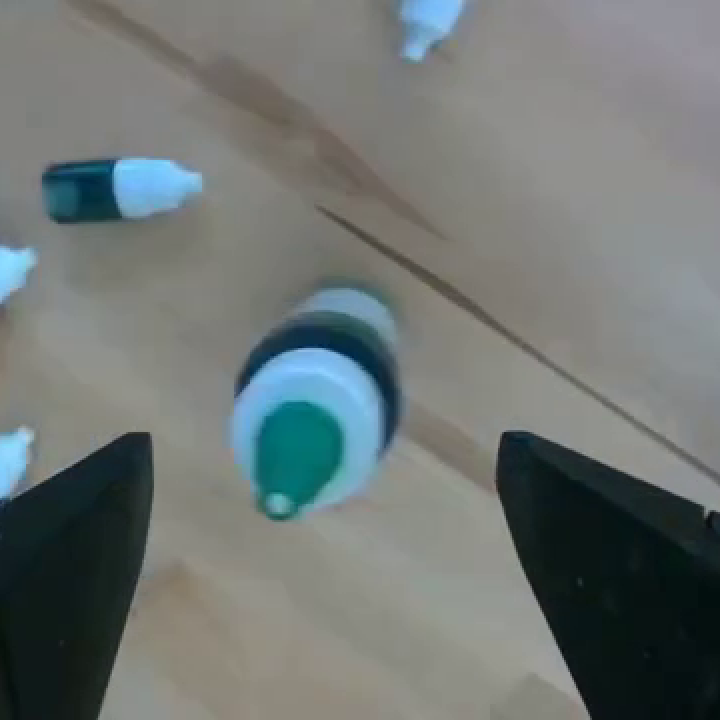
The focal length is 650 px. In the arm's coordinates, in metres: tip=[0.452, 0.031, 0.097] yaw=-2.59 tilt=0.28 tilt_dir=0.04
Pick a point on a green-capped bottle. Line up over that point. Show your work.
Green-capped bottle: pixel (319, 393)
Going straight down, the gripper lands at: (341, 466)
Offset right in the picture ≈ -0.005 m
Offset up in the picture ≈ 0.010 m
Picture right, in the arm's axes = (cos(yaw), sin(yaw)) = (cos(-2.59), sin(-2.59)) = (-0.852, -0.524)
Picture up, in the arm's axes = (-sin(yaw), cos(yaw)) = (0.524, -0.852)
Move = offset right · picture right + offset up · picture up = -0.005 · (-0.852, -0.524) + 0.010 · (0.524, -0.852) = (0.010, -0.006) m
Target = tip + move = (0.452, 0.031) + (0.010, -0.006) = (0.462, 0.025) m
Distance to move = √(0.010² + (-0.006)²) = 0.012 m
Lined up before the move (within 0.02 m)? 0.012 < 0.02, so yes
